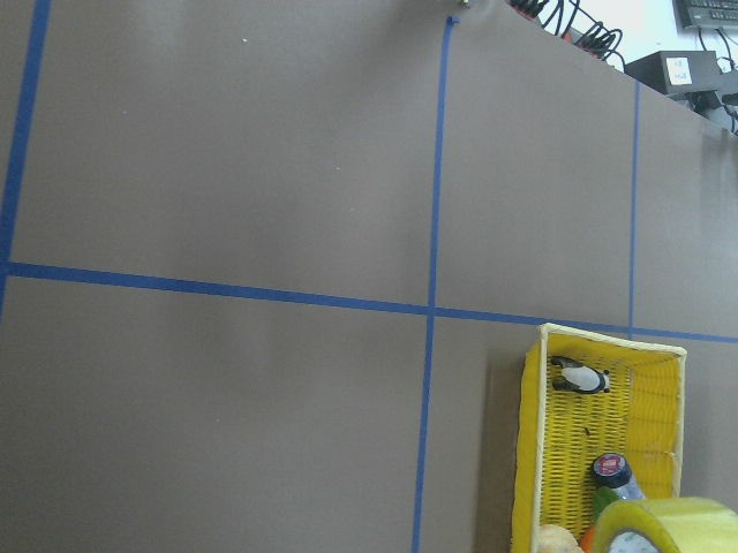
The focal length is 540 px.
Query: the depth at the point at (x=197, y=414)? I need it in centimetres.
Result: I'd estimate 45.2 cm.
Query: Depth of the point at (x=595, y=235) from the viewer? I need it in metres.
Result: The point at (x=595, y=235) sits about 0.773 m away.
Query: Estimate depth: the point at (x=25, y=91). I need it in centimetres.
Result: I'd estimate 39.5 cm.
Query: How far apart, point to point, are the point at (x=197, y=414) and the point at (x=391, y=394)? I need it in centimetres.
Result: 20.1 cm
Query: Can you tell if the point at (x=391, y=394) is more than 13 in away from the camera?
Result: yep
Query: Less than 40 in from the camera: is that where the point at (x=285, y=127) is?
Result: yep
